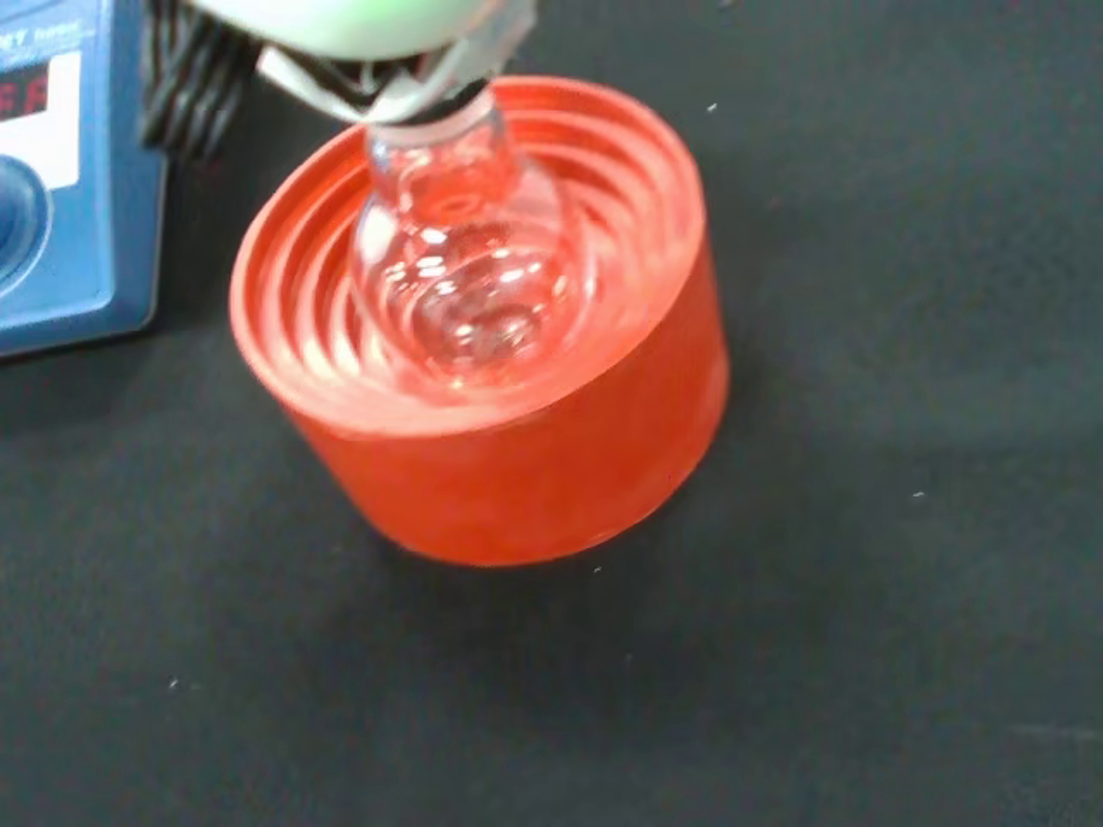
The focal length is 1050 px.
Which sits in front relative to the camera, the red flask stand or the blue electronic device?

the red flask stand

